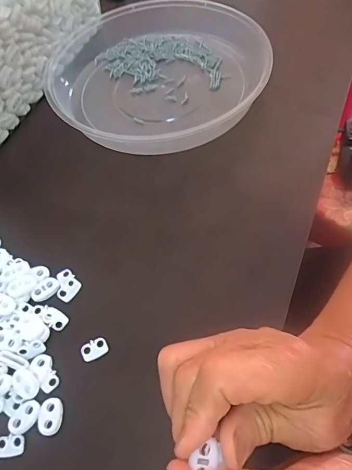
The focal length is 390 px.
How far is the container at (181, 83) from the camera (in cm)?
42.4
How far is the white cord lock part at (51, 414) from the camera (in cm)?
26.1
